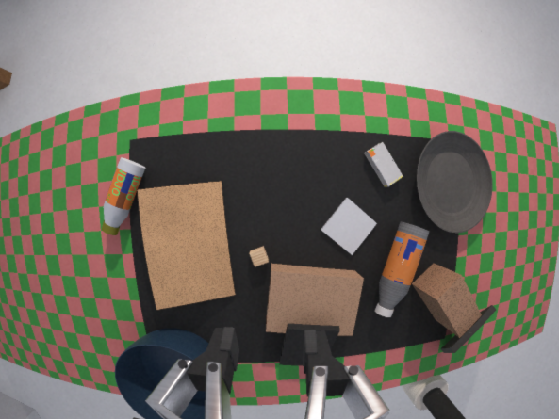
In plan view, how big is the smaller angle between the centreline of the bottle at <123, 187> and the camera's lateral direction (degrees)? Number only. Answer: 65
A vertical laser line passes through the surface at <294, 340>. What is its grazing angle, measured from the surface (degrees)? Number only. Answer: 61
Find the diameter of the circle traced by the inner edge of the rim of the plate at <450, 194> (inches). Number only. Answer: 7.0
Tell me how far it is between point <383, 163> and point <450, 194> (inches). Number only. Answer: 6.0
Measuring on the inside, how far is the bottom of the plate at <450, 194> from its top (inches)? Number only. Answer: 0.8
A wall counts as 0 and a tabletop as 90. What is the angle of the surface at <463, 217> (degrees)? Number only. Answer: 62
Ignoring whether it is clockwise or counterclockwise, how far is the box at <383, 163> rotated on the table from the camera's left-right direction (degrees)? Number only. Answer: 56
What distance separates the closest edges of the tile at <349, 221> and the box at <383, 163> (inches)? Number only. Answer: 2.2
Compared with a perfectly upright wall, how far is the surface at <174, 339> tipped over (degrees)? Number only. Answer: 7
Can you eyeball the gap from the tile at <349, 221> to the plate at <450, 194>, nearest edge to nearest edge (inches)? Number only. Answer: 3.2
